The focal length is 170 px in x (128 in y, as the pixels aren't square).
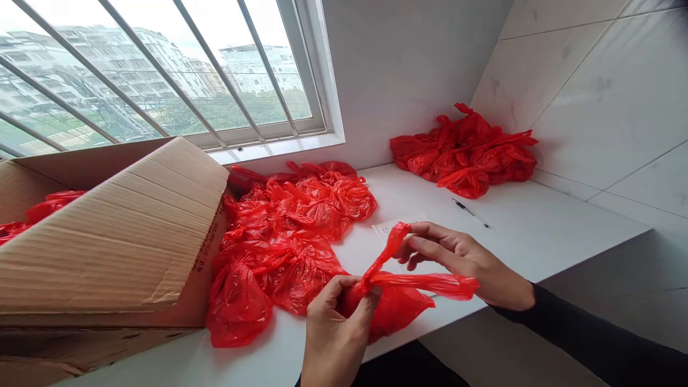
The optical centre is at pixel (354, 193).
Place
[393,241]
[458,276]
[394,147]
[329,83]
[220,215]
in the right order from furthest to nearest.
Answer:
[394,147] → [329,83] → [220,215] → [393,241] → [458,276]

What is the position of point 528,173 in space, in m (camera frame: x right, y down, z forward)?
(0.573, -0.086, 0.558)

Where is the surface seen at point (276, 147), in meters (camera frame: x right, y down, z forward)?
(-0.310, -0.239, 0.669)

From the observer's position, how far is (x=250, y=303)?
0.939ft

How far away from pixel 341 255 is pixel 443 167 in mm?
460

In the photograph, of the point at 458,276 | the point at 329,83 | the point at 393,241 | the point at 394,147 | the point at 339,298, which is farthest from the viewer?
the point at 394,147

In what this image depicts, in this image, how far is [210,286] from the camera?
315 millimetres

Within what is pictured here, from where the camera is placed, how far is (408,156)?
0.649 m

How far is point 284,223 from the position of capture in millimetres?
441

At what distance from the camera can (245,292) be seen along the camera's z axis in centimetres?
29.5

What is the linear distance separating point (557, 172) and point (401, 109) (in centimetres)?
57.7

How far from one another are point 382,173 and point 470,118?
0.375m

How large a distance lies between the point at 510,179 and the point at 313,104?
0.777 metres

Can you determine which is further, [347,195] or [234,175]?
[234,175]

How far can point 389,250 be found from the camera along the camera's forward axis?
19.6cm

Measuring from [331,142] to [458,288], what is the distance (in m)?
0.661

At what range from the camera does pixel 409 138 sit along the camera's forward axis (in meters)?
0.645

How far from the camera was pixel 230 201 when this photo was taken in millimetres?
482

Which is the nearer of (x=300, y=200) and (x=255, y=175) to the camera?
(x=300, y=200)

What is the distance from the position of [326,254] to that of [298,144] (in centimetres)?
57.4

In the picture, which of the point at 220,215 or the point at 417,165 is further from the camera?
the point at 417,165

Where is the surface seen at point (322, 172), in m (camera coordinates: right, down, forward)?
(-0.113, -0.097, 0.591)

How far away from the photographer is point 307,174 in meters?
0.607
